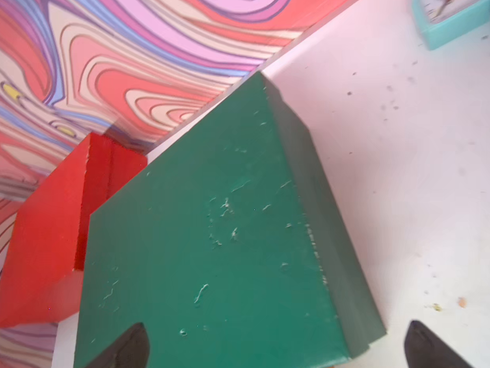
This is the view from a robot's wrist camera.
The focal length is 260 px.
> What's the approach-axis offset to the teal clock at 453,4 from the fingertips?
~27.1cm
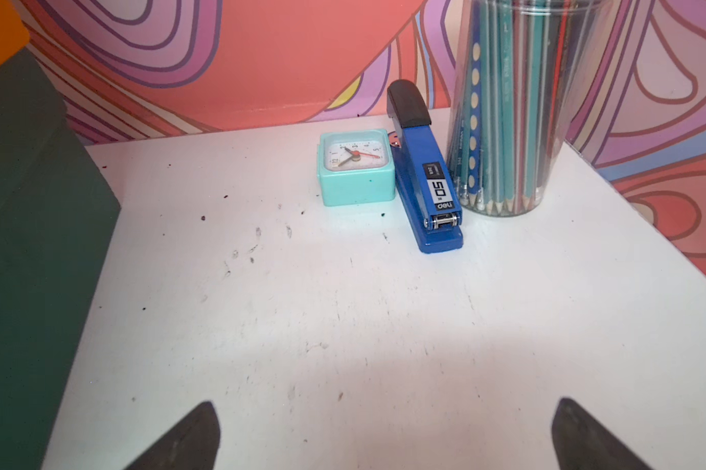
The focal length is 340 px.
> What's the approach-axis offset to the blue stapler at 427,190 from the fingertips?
~17.0cm
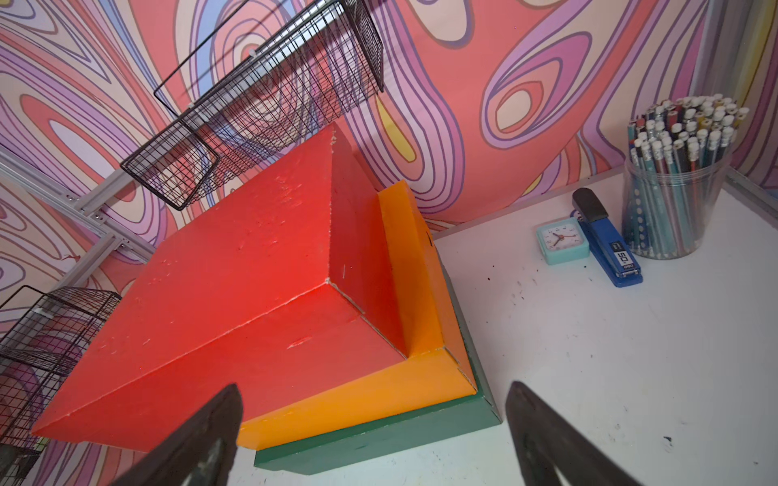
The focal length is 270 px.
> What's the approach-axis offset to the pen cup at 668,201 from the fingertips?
~25.1cm
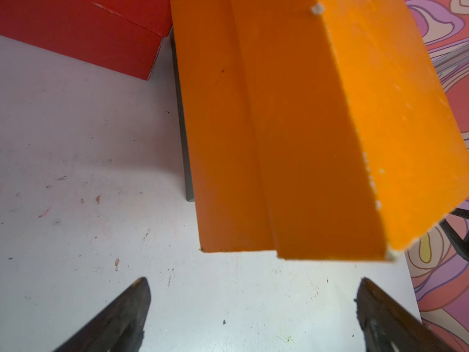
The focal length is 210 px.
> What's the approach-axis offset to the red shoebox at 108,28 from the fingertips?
~17.9cm
